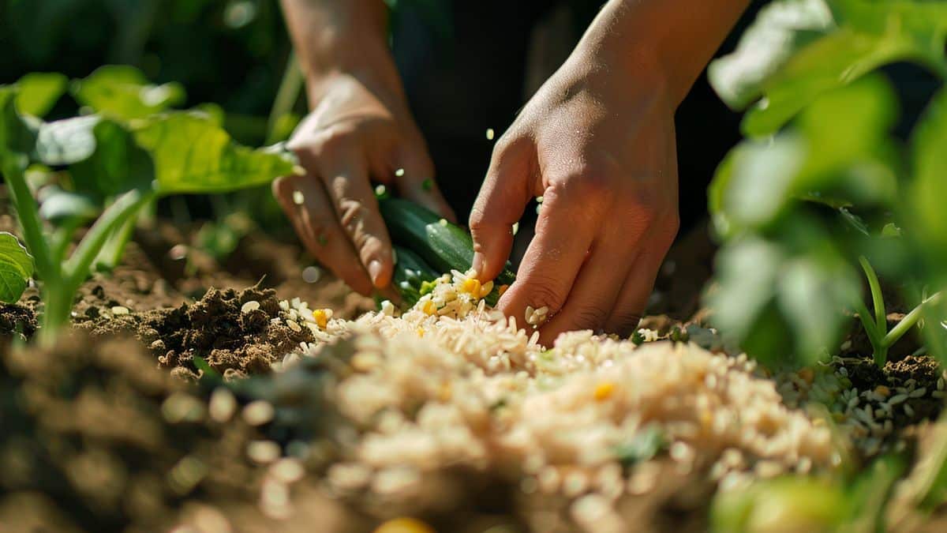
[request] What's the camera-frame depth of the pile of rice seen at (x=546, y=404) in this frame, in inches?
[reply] ~26.8 inches.
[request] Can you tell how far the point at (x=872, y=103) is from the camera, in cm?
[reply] ~58.2 centimetres.
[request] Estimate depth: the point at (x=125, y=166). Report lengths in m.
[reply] ~0.742 metres.
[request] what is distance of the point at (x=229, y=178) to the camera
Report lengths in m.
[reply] ~0.772 metres.
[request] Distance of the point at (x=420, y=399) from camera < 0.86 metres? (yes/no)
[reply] Yes.
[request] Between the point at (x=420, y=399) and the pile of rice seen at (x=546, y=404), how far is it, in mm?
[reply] ~67 millimetres.
